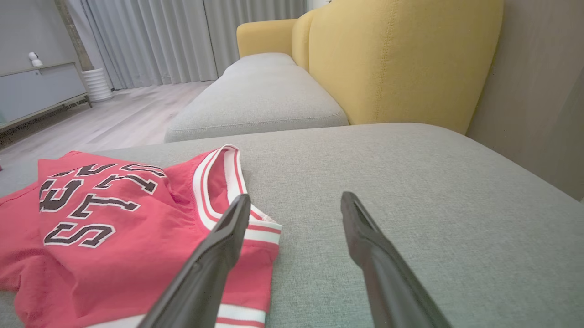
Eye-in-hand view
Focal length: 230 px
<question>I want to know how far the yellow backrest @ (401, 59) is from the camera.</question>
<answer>approximately 51.7 cm</answer>
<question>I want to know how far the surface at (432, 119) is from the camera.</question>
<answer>approximately 59.5 cm</answer>
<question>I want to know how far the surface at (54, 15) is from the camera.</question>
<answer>approximately 238.1 cm</answer>
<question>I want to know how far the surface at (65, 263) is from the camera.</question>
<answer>approximately 16.0 cm</answer>
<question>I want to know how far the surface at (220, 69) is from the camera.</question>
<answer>approximately 346.8 cm</answer>
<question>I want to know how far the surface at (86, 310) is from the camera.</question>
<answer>approximately 15.6 cm</answer>
